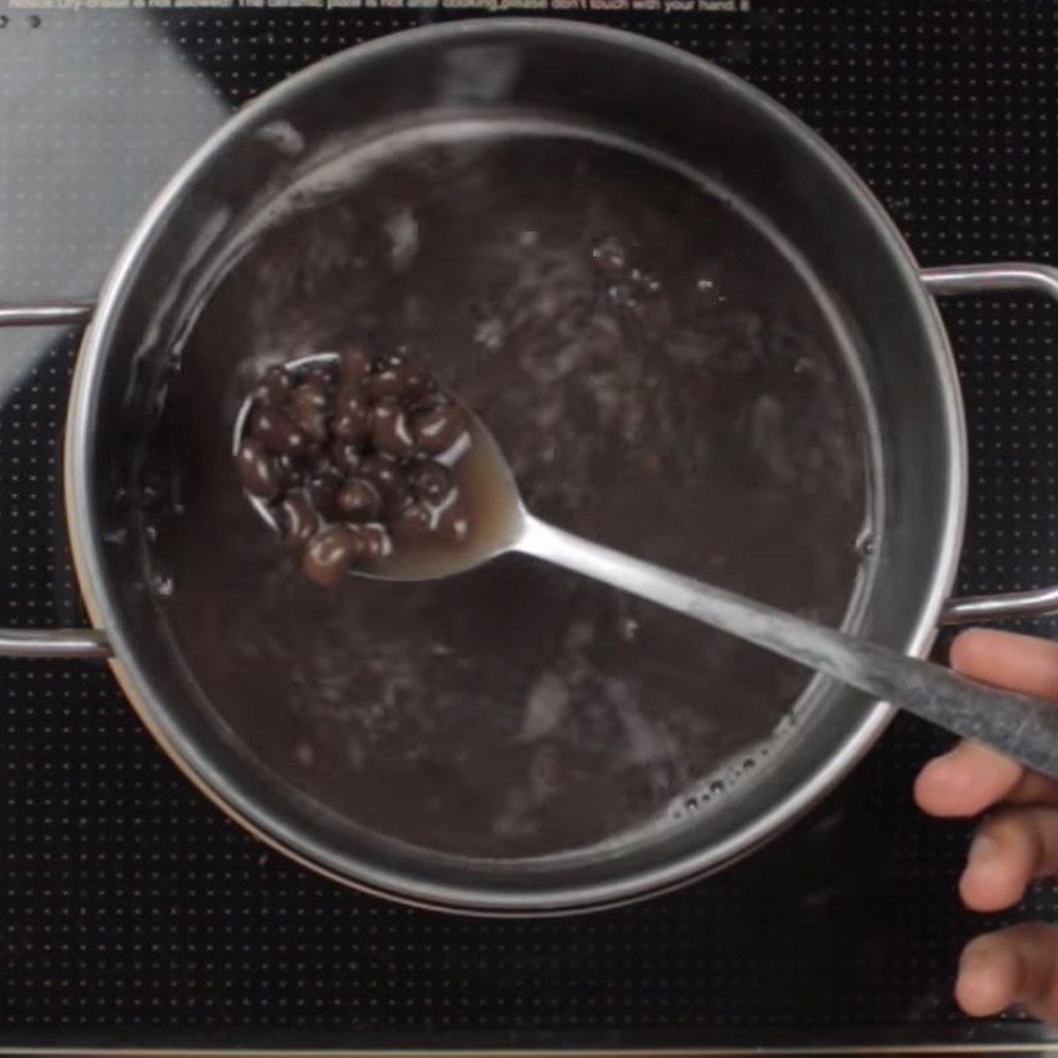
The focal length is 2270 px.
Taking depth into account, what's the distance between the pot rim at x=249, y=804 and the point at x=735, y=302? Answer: 6.8 inches.
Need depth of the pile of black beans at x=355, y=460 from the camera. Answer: 21.1 inches.
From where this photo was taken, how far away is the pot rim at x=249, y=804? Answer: 20.8 inches.
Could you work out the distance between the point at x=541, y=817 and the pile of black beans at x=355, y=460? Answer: 3.9 inches.
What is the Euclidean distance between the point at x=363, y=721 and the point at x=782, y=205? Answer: 6.5 inches.
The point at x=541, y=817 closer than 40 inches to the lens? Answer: Yes.
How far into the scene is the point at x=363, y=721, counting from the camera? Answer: 21.7 inches.
